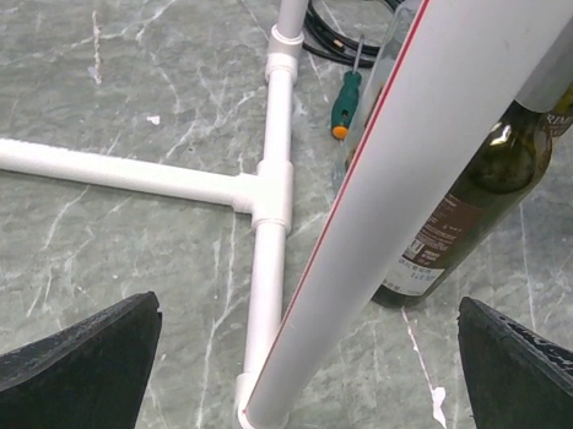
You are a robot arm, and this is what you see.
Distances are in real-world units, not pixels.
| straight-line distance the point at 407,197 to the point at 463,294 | 0.378m |
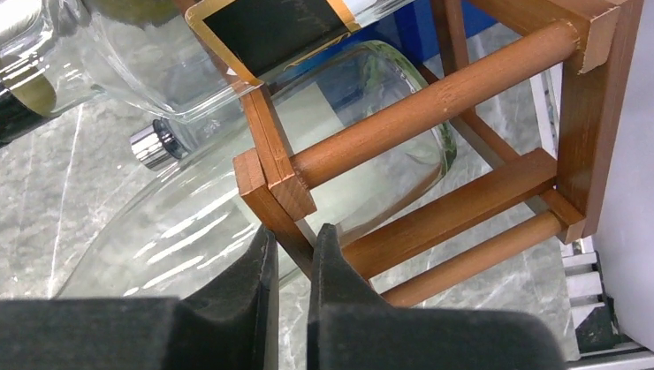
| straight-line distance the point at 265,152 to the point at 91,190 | 0.316m |
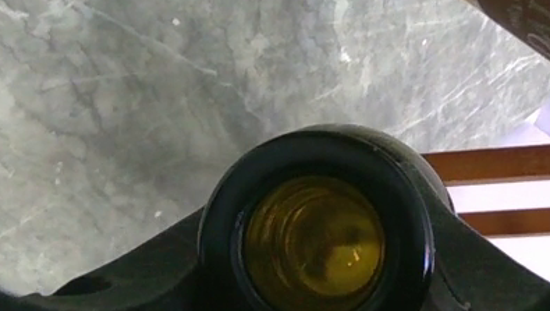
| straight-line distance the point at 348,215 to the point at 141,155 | 0.248m |
